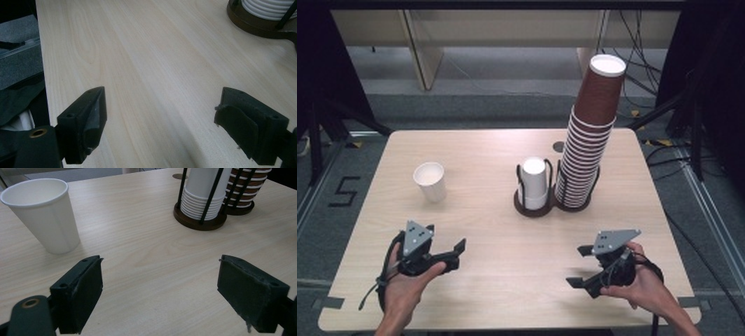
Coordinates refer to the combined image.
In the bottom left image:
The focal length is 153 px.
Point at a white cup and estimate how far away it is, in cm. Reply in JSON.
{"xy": [43, 213], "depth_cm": 18.0}
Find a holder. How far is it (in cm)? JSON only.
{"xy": [202, 225], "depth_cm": 28.1}
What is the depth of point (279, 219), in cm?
32.2
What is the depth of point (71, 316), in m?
0.07
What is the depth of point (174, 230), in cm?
28.5
